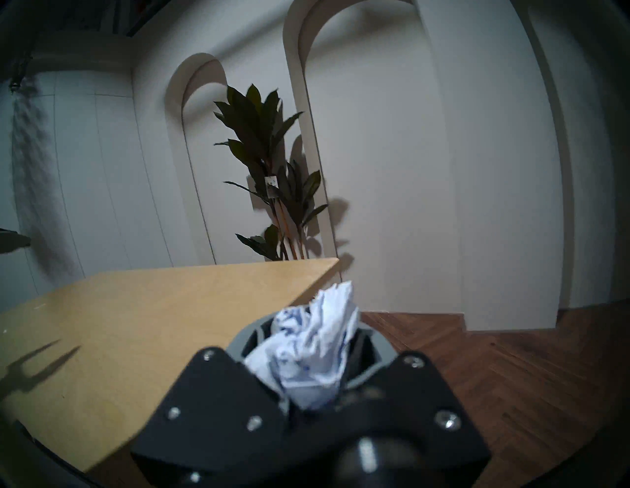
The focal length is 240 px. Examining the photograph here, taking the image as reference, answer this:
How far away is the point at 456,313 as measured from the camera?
1.434 meters

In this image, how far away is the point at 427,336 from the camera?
1290mm

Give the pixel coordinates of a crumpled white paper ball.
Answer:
(312, 347)

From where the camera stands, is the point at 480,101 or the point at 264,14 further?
the point at 264,14

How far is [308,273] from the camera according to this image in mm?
385

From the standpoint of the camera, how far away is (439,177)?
1.299 metres

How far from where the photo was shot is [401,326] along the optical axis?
1446mm

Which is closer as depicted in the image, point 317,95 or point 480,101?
point 480,101

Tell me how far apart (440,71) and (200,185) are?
6.717 feet

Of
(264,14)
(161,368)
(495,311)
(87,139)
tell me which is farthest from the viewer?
(87,139)

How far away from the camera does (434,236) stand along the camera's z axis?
139.0 cm

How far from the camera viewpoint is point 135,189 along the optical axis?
6.809 feet

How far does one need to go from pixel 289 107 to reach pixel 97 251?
1897 mm

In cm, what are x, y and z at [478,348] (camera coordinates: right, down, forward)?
(83.4, 52.5, 108.5)

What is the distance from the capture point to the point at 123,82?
1896mm

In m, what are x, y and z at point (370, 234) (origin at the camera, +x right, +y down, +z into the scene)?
(0.389, -0.058, 1.576)

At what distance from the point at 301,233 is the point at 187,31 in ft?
6.238

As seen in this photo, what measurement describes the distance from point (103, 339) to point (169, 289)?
186 mm
